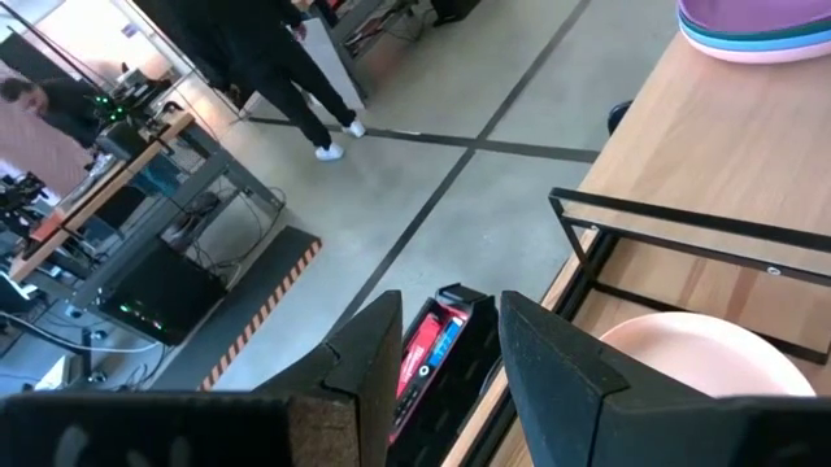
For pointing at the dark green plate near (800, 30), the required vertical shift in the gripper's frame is up.
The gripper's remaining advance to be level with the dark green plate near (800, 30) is 285 mm.
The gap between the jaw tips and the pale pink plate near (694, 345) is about 403 mm.
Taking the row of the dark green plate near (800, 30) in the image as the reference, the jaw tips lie below it.
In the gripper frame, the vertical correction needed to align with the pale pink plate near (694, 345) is 183 mm down.
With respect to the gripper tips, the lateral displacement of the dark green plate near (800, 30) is 303 mm to the right.
